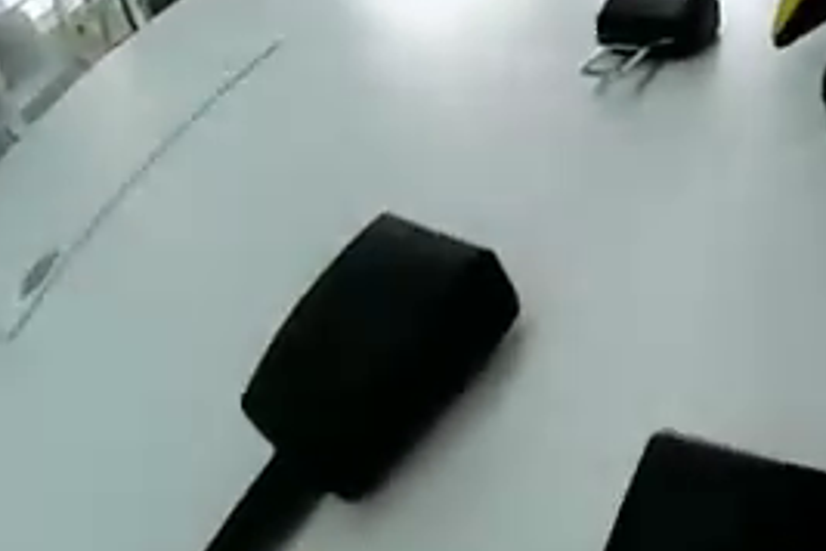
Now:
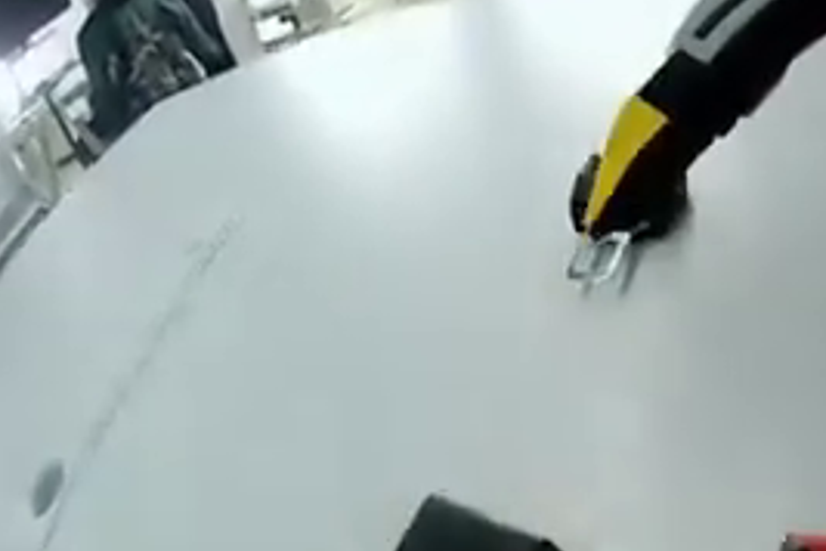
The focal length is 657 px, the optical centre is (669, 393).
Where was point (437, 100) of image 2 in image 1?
out of view
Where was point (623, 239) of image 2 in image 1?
[640, 53]
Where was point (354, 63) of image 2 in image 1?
out of view
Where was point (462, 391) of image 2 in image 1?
[453, 166]
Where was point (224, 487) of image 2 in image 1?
[199, 250]
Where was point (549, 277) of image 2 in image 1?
[565, 82]
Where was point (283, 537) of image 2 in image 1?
[241, 289]
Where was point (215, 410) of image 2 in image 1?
[211, 188]
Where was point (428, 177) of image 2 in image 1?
[467, 10]
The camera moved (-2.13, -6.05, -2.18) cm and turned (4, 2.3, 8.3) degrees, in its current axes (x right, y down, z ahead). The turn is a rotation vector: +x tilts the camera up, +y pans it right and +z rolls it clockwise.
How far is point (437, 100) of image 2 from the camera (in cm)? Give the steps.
In image 1: out of view, so can't triangulate
Estimated depth ≈ 47.0 cm
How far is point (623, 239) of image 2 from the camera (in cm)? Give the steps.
In image 1: (640, 53)
Lens distortion: too large to triangulate
Estimated depth ≈ 30.9 cm
